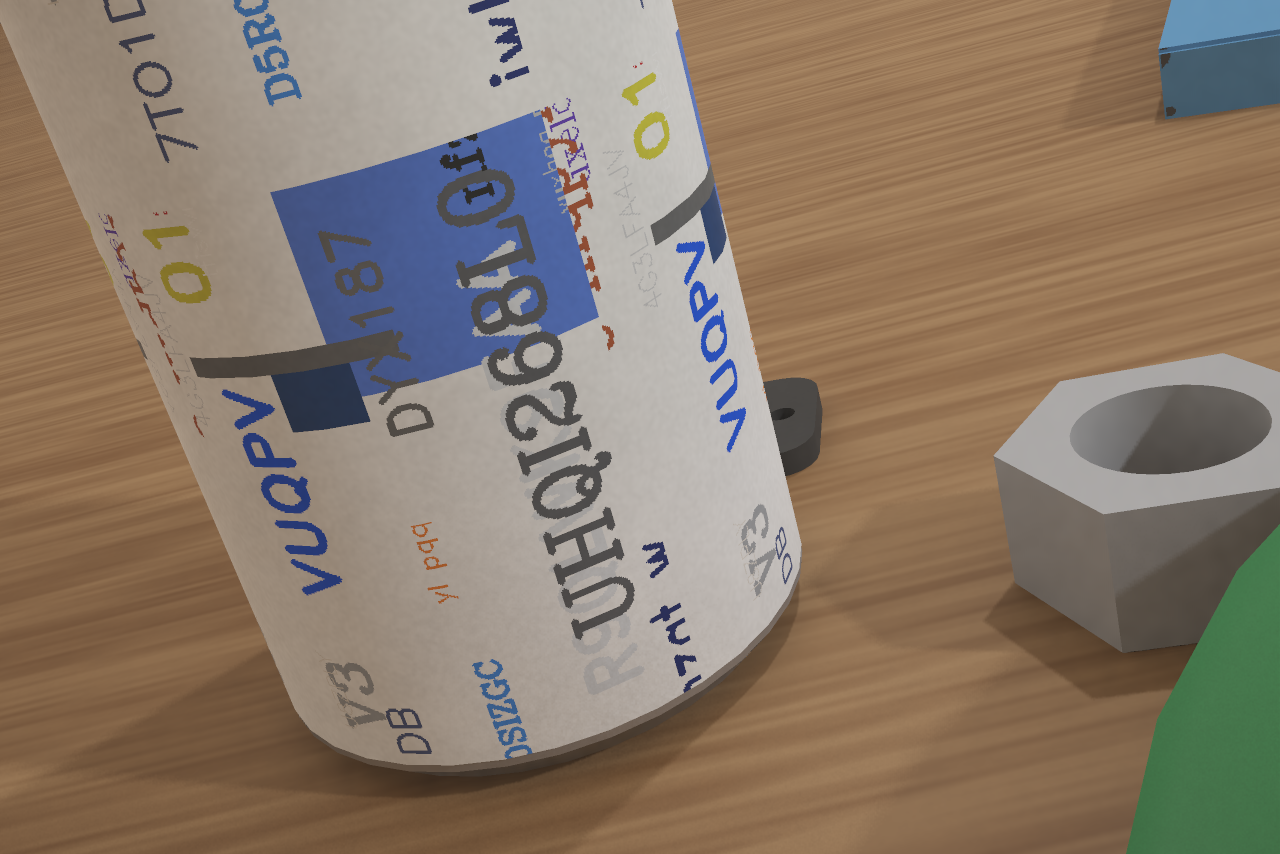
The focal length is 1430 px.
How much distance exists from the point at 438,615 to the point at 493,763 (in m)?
0.019

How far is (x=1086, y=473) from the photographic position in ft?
0.489

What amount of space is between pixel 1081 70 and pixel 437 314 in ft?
0.907

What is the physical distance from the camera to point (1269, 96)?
297 mm

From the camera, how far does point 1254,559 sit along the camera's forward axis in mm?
122

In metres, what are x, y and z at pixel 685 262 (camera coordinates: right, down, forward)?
(0.005, -0.017, 0.145)

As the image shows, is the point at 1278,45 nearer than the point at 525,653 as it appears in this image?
No

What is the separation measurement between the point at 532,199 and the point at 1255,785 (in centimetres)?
7.6

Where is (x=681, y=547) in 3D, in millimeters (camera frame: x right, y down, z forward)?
(4, 13, 149)

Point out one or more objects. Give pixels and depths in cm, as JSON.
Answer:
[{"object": "nut", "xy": [1143, 527], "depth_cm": 14.1}]

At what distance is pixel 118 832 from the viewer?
0.542ft

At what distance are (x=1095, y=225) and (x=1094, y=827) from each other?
0.518 feet

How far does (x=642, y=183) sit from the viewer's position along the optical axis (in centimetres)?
13.8

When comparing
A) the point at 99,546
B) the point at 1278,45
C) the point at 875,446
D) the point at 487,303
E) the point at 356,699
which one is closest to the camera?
the point at 487,303

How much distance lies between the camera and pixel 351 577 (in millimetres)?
143

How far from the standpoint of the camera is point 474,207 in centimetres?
12.8

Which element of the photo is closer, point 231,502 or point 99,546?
point 231,502

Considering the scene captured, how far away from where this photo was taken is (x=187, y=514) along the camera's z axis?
0.246m
